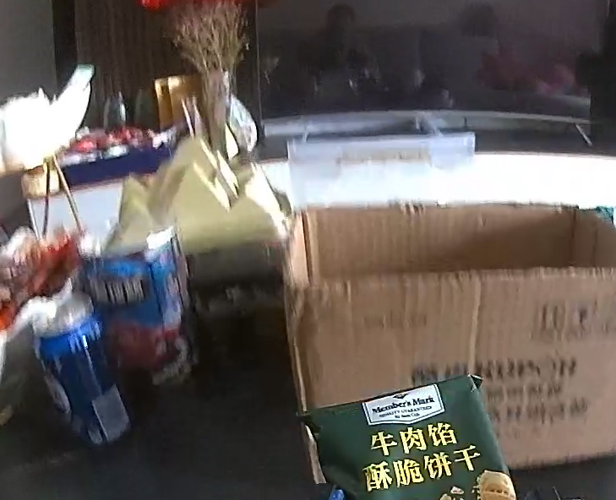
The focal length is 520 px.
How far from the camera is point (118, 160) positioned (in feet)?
4.788

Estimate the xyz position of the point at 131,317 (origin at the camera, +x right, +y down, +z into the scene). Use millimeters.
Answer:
(-152, 50, 424)

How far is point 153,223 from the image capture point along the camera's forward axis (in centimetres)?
53.5

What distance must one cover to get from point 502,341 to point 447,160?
0.317 meters

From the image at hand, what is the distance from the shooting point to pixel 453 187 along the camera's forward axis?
56.1 centimetres

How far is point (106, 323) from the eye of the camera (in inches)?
16.88

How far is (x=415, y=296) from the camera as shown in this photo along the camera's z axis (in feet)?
0.871

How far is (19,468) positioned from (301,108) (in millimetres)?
1481

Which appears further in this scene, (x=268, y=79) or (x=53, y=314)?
(x=268, y=79)

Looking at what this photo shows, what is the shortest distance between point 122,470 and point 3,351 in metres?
0.142

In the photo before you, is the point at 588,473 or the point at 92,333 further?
the point at 92,333

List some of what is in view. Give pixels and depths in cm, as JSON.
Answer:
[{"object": "open cardboard box", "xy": [475, 318], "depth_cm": 26.8}, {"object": "blue carton", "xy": [141, 301], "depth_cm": 42.2}, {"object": "TV", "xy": [433, 23], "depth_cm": 157.1}]

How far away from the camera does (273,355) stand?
47.5cm

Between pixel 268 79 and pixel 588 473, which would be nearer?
pixel 588 473

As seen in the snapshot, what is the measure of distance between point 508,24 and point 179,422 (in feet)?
5.397

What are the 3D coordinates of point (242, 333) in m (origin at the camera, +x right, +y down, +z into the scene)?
(-0.059, 0.072, 0.463)

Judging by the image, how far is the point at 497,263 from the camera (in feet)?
1.331

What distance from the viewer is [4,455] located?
0.391 metres
